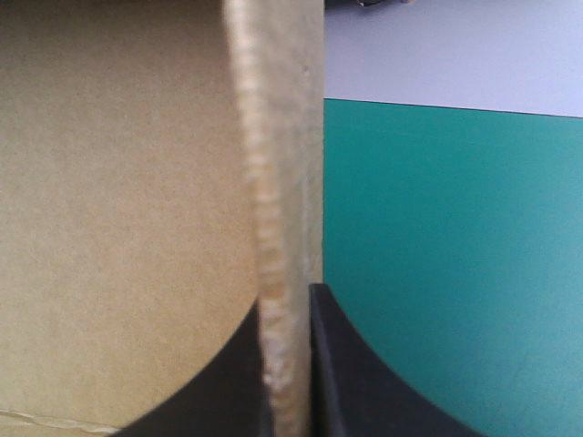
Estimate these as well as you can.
what's the real distance the spot at (579, 269) to the spot at (499, 148)
Reply in plain English.
Roughly 17.8 cm.
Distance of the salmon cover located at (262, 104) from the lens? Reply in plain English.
I'd need a view that shows the salmon cover, and this one doesn't.
Locate the teal-green cover with one point.
(455, 274)
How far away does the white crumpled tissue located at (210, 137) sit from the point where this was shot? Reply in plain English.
No white crumpled tissue in view, so I can't say.
How far into the scene is the spot at (395, 94), counting from the camera? Reply in plain English.
Depth: 70.2 cm.
